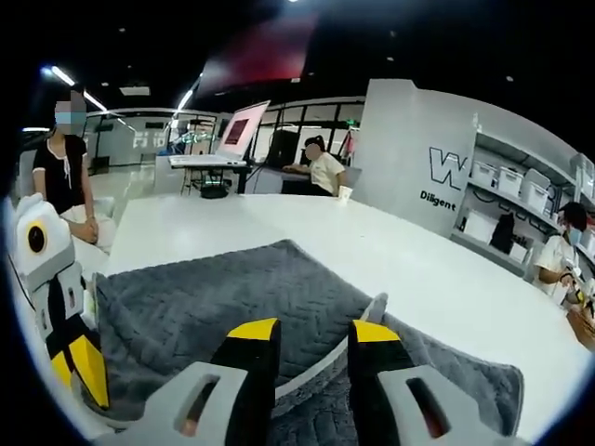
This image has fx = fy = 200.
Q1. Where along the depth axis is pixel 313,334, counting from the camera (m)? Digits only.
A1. 0.180

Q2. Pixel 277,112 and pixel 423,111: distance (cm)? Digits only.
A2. 396.7

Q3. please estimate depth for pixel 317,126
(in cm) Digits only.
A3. 403.9

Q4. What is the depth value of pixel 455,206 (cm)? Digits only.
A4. 200.7

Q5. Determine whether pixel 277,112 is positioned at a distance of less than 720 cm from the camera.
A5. Yes.

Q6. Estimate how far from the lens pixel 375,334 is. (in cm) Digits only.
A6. 8.5

